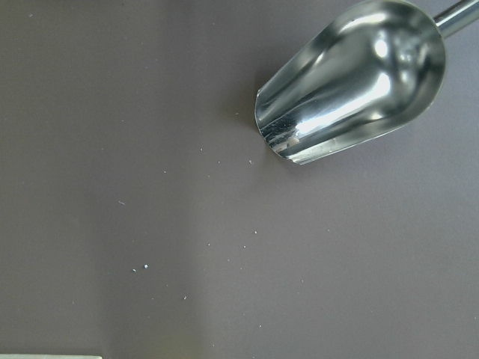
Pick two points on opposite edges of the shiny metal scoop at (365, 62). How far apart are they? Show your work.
Real size ≈ 9.8 cm
Endpoints: (331, 23), (413, 118)
Size in the image = √((413 − 331)² + (118 − 23)²) = 125 px
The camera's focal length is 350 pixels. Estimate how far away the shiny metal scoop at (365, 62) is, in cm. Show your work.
Distance = focal length × real size ÷ size in the image = 350 × 9.8 ÷ 125 = 27.4 cm
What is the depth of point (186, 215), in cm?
30.6
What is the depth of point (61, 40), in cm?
29.1
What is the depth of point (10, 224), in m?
0.304
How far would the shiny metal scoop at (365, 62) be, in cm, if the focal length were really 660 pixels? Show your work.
Distance = focal length × real size ÷ size in the image = 660 × 9.8 ÷ 125 = 51.7 cm
